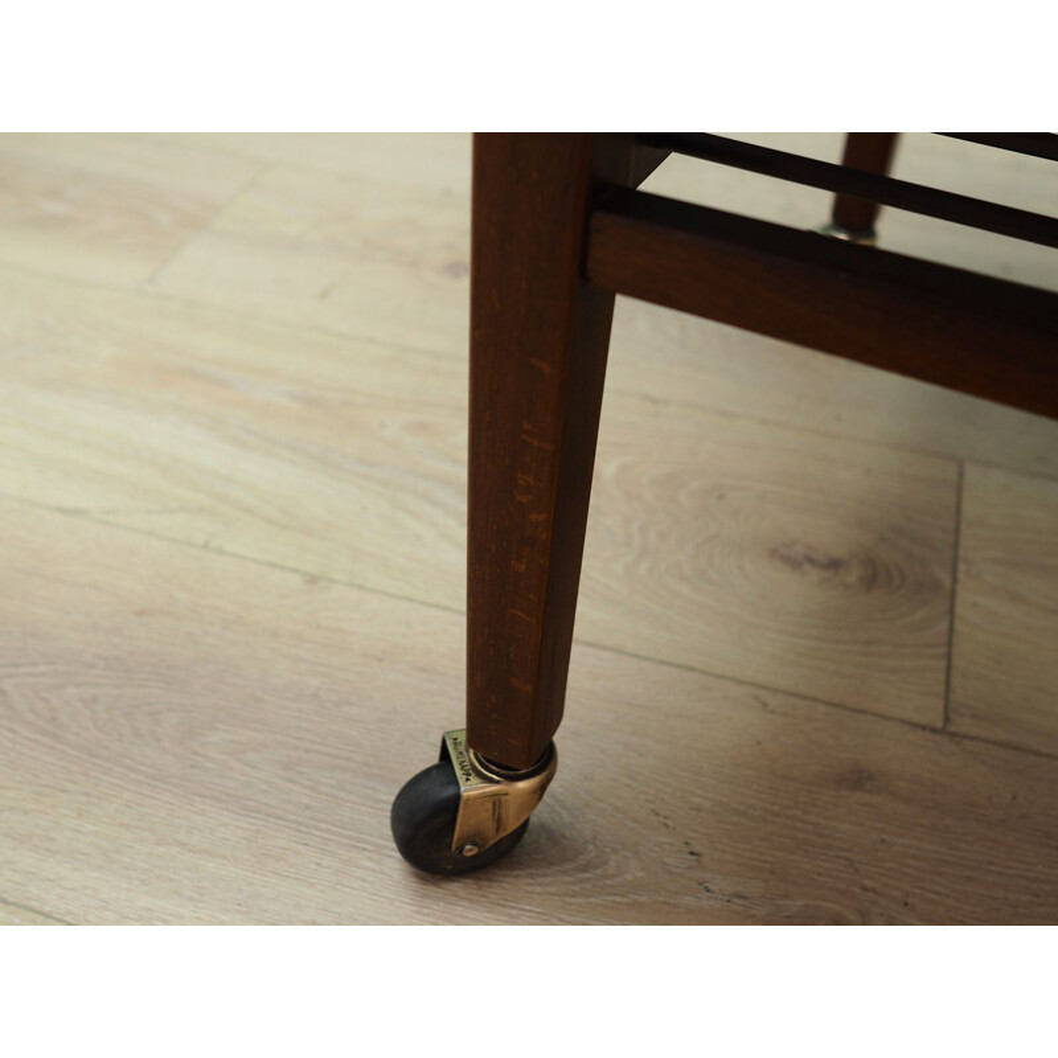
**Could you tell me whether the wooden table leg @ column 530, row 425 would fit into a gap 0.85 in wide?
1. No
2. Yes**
1.

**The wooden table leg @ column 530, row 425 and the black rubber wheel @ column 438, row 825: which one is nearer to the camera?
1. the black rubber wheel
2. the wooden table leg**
2.

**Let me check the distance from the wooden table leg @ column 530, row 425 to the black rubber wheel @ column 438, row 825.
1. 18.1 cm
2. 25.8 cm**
1.

